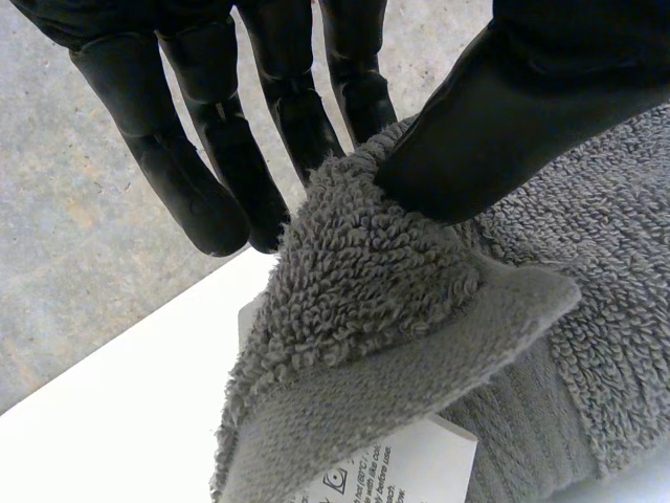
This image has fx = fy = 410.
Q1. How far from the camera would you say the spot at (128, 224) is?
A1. 516 millimeters

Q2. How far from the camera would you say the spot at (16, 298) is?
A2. 483 millimeters

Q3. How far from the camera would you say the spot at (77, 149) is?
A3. 483 millimeters

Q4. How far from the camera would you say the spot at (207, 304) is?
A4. 478 millimeters

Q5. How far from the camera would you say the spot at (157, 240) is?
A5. 532 millimeters

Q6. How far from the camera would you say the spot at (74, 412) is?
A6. 417 millimeters

